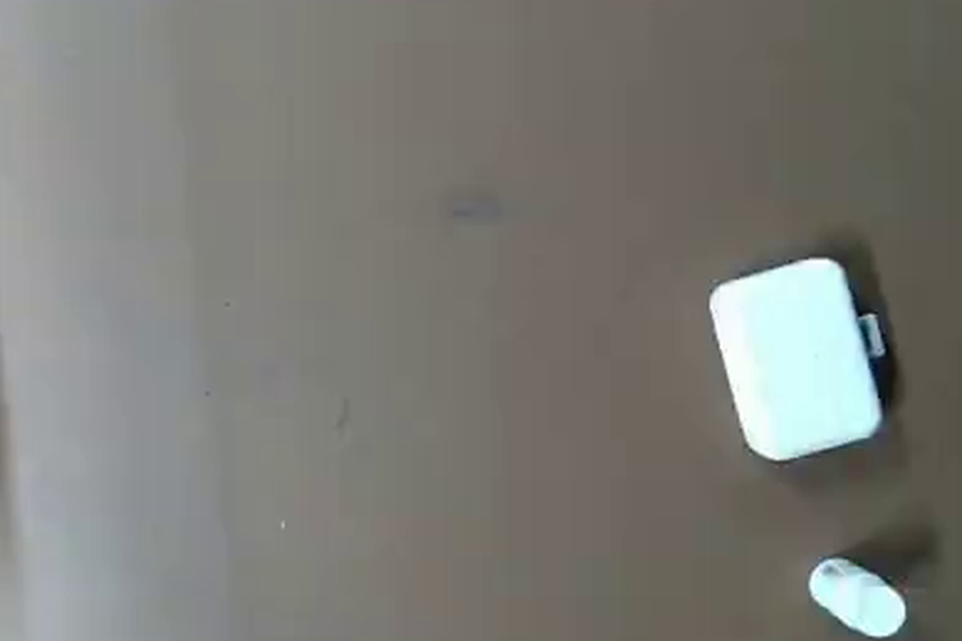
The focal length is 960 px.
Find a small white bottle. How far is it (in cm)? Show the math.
Pixel: (844, 587)
Edges: (811, 575), (904, 621)
Apparent span = sqrt((904 - 811)^2 + (621 - 575)^2) = 104 px
True span ≈ 6.1 cm
Depth = focal length * true span / apparent span = 960 * 6.1 / 104 = 56.3 cm
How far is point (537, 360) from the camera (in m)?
0.587
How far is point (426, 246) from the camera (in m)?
0.587
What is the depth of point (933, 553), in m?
0.581
